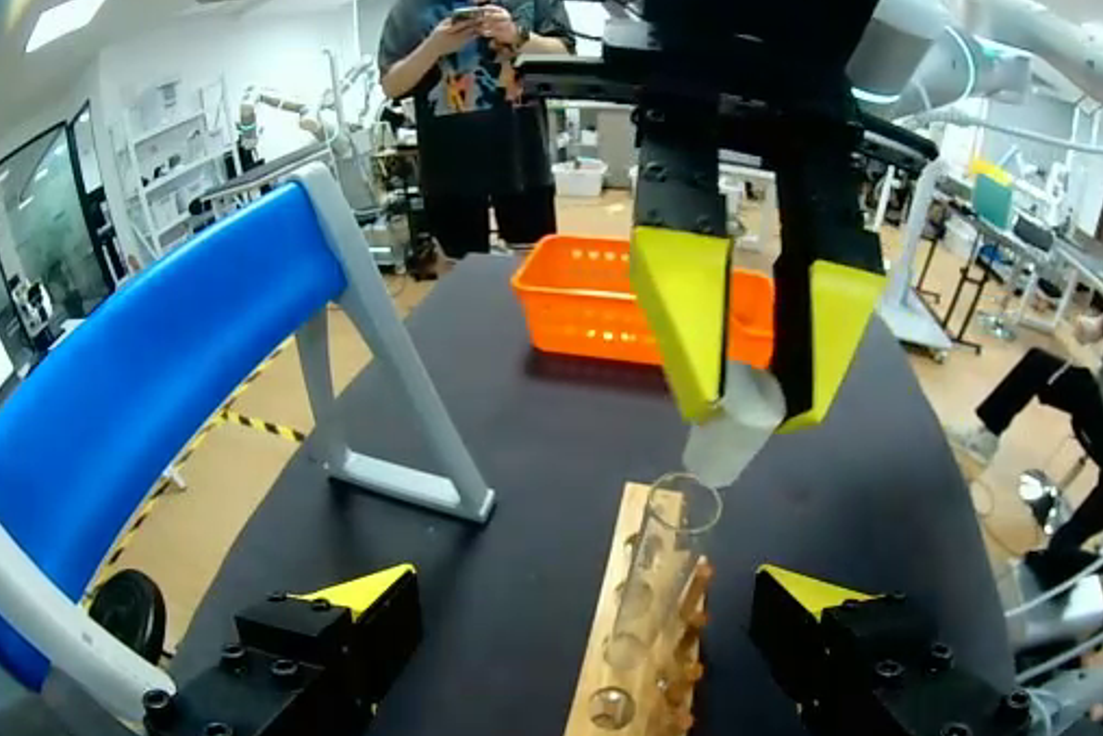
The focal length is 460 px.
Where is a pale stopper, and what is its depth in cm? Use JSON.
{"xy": [730, 439], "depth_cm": 9.5}
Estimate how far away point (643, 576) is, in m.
0.143
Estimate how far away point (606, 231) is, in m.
2.864
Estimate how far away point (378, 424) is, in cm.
43.7
